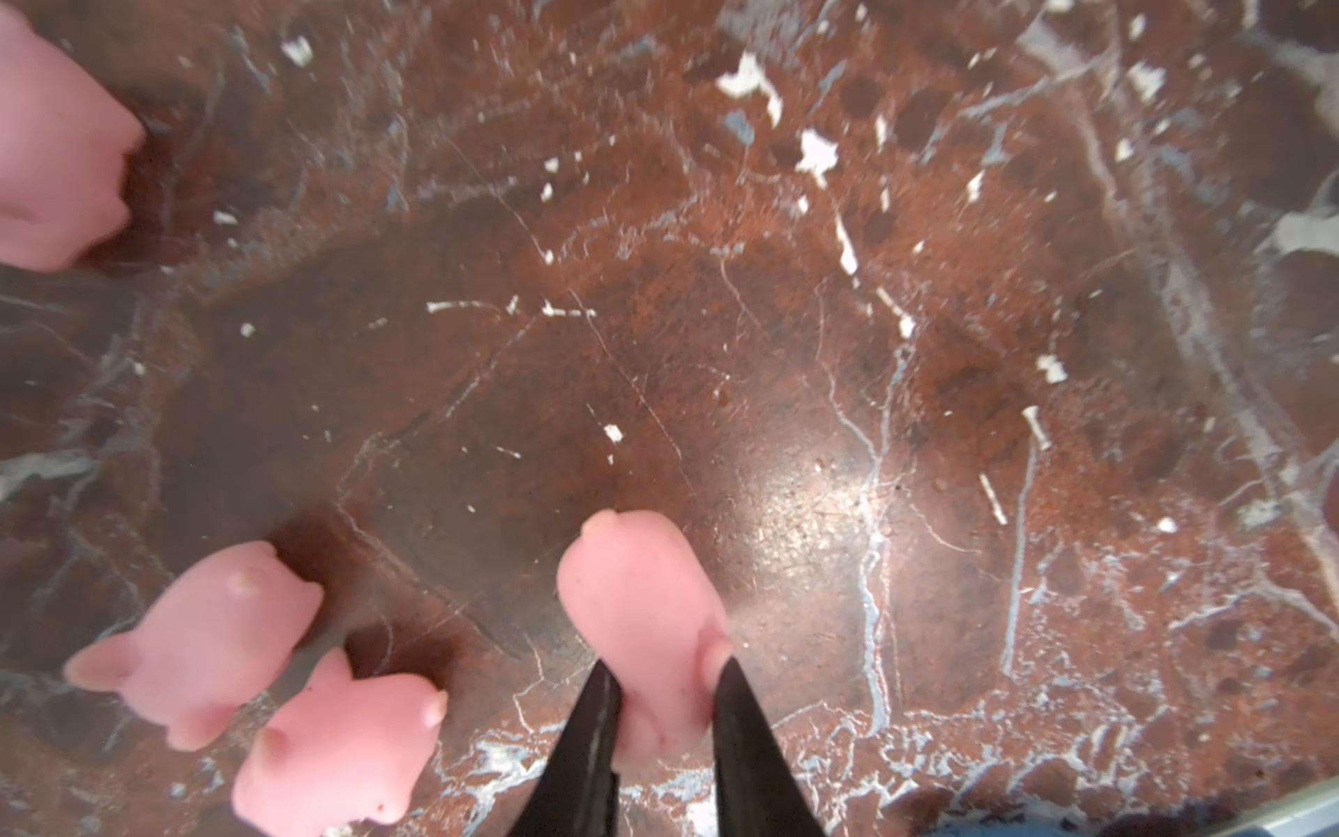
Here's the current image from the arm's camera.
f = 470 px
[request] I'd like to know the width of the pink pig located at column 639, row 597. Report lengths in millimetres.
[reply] About 26 millimetres across.
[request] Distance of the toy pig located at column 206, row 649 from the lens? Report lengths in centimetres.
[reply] It's about 10.9 centimetres away.
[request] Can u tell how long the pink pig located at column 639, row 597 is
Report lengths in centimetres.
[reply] About 4.4 centimetres.
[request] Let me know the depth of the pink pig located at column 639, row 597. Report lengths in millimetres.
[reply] 85 millimetres from the camera.
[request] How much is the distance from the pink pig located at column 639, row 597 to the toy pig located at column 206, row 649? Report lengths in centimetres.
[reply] Close to 10.7 centimetres.
